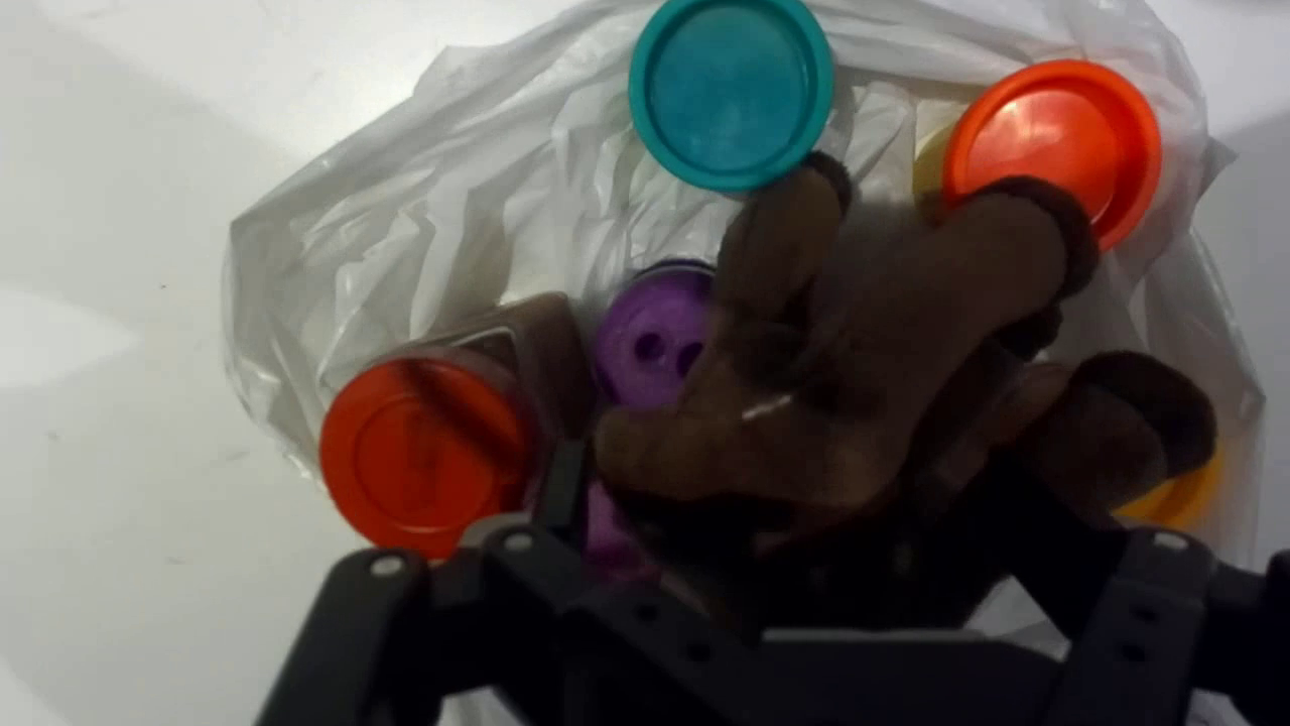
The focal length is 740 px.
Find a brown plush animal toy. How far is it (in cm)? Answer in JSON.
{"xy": [868, 422], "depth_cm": 13.6}
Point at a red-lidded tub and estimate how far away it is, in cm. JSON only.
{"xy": [1058, 142], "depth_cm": 18.8}
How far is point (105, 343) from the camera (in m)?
0.262
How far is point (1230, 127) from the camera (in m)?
0.232
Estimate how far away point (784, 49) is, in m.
0.185
